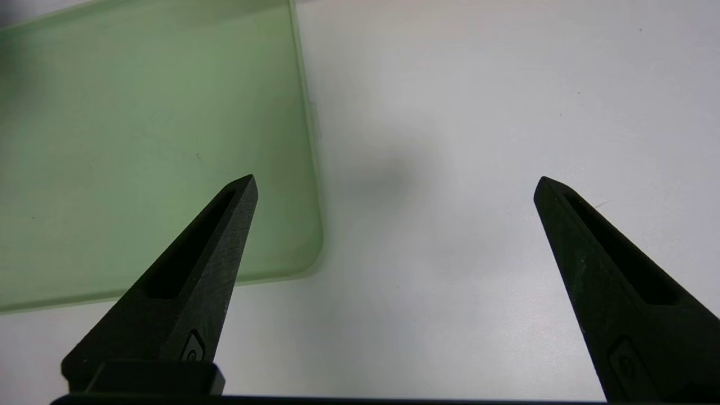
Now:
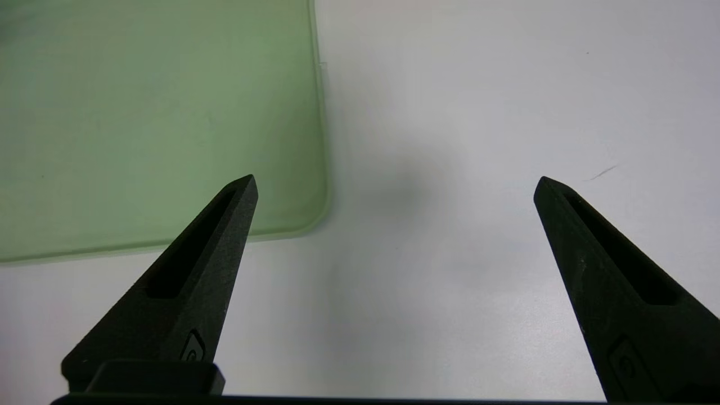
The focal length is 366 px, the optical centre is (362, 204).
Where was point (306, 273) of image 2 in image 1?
[305, 314]
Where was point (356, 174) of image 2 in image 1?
[350, 215]
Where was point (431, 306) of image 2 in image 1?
[428, 343]
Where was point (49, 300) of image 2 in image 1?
[48, 346]
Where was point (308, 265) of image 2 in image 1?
[307, 306]
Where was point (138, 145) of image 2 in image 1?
[130, 189]
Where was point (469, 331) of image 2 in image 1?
[466, 366]
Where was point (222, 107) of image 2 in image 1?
[213, 150]
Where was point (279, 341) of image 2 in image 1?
[281, 380]
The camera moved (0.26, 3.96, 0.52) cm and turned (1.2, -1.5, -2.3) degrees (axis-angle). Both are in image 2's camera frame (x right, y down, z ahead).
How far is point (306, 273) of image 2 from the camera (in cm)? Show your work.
Match in image 1: (305, 314)
Lens distortion: small
Without the rotation = (305, 314) rotated by (-1.2, 1.5, 2.3) degrees = (310, 320)
Parallax in y = 320 - 273 = 47 px
Pixels from centre = 320 - 204 = 116 px
Depth = (focal length × move down - pixels from centre × move ahead) / parallax = (366 × 3.96 - 116 × 0.52) / 47 = (1449.36 - 60.32) / 47 = 1389.04 / 47 = 29.6 cm
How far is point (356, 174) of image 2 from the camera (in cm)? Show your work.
Match in image 1: (350, 215)
Lens distortion: small
Without the rotation = (350, 215) rotated by (-1.2, 1.5, 2.3) degrees = (359, 222)
Parallax in y = 222 - 174 = 48 px
Pixels from centre = 222 - 204 = 18 px
Depth = (focal length × move down - pixels from centre × move ahead) / parallax = (366 × 3.96 - 18 × 0.52) / 48 = (1449.36 - 9.36) / 48 = 1440 / 48 = 30.0 cm
